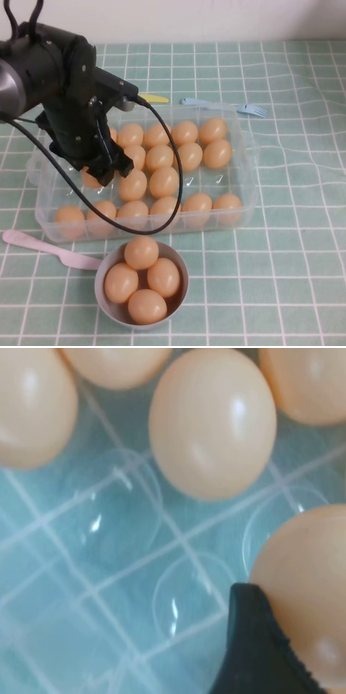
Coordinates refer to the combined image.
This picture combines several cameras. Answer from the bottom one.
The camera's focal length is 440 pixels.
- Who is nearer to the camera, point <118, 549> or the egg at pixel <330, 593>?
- the egg at pixel <330, 593>
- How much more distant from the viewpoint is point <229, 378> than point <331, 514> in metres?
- ~0.02 m
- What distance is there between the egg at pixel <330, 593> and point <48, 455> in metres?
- ~0.11 m
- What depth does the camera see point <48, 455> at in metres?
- ~0.16 m
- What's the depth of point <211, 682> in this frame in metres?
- ~0.21 m
